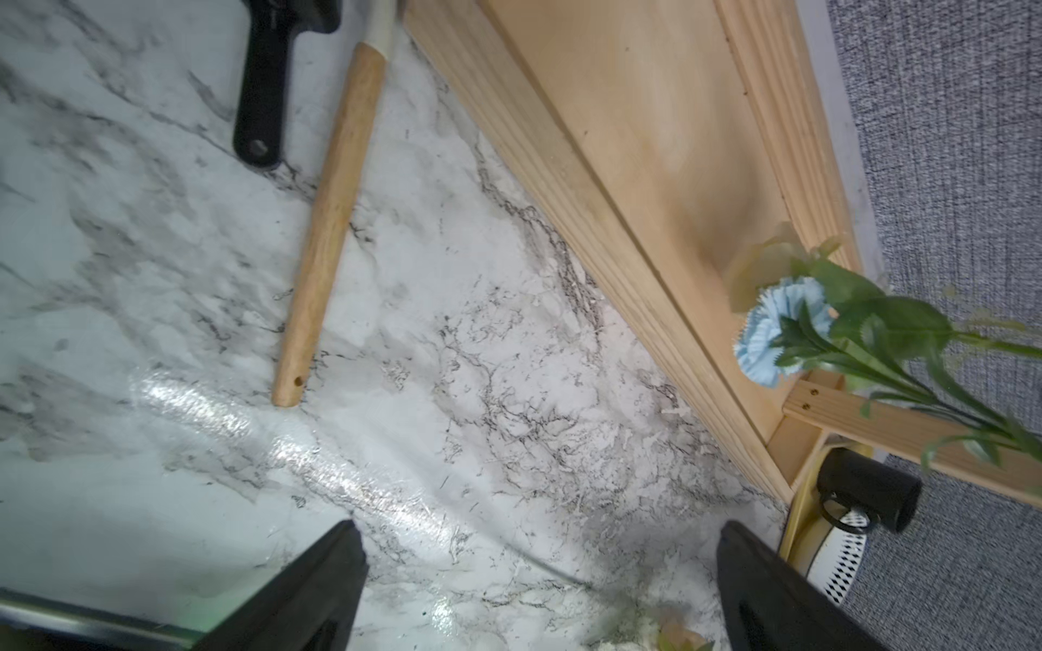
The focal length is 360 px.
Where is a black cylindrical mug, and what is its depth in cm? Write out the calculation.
Position in the image: (859, 482)
Endpoints: (849, 532), (879, 463)
Span in pixels = sqrt((879 - 849)**2 + (532 - 463)**2) = 75 px
Real span ~ 10.3 cm
Depth = focal length * real span / span in pixels = 360 * 10.3 / 75 = 49.4 cm
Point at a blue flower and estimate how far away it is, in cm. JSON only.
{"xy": [779, 304], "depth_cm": 23.8}
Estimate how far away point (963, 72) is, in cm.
37.7
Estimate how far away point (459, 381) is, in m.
0.251
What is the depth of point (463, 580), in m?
0.288
